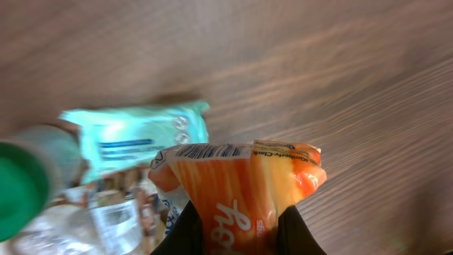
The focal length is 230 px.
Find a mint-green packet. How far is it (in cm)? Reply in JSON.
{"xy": [126, 133], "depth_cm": 20.7}
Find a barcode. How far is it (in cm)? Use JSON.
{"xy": [194, 151], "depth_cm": 8.9}
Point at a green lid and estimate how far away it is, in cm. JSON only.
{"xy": [24, 181], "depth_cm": 14.6}
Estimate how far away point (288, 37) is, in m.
0.237
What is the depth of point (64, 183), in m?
0.191
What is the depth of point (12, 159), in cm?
15.0
